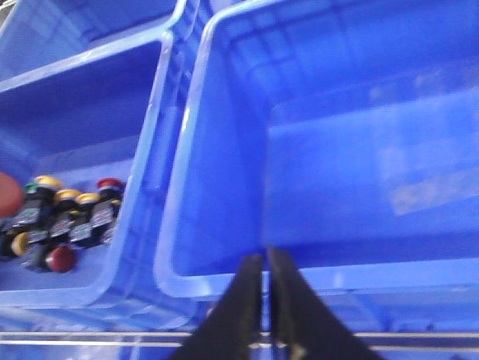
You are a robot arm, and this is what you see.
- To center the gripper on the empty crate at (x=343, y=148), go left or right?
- Right
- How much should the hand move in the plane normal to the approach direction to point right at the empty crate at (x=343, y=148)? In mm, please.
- 101 millimetres to the right / 72 millimetres down
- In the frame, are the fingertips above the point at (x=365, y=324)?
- Yes
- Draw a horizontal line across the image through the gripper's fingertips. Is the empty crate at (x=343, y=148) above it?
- Yes
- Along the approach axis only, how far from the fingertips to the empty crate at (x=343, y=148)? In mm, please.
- Around 361 millimetres
